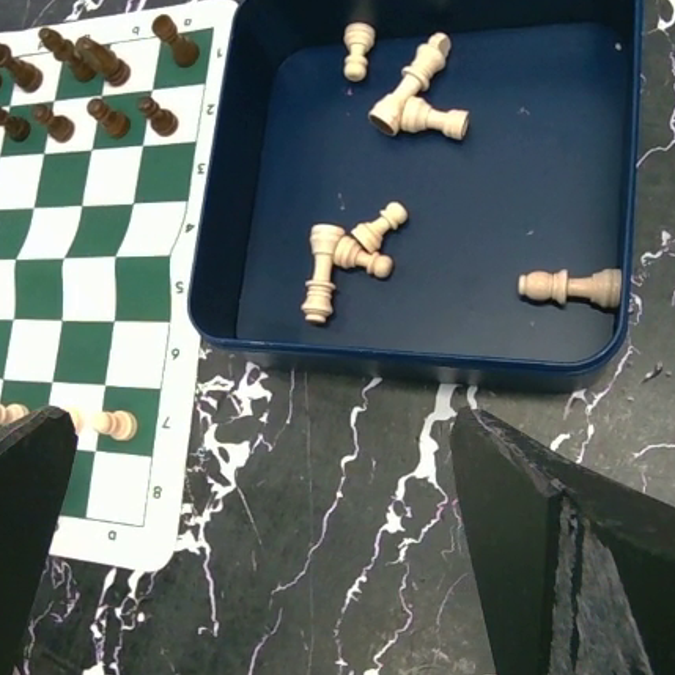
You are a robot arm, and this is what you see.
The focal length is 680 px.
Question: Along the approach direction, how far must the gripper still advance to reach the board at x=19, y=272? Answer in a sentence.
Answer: Along the gripper's pointing direction, the board at x=19, y=272 lies ahead of the fingertips by 0.222 m.

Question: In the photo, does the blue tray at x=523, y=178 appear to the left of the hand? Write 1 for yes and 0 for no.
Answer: 0

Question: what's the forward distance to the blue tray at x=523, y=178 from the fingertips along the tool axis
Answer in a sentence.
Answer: To be level with the blue tray at x=523, y=178, the gripper must still advance 0.187 m.

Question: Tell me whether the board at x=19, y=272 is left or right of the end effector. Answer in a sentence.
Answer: The board at x=19, y=272 lies to the gripper's left.

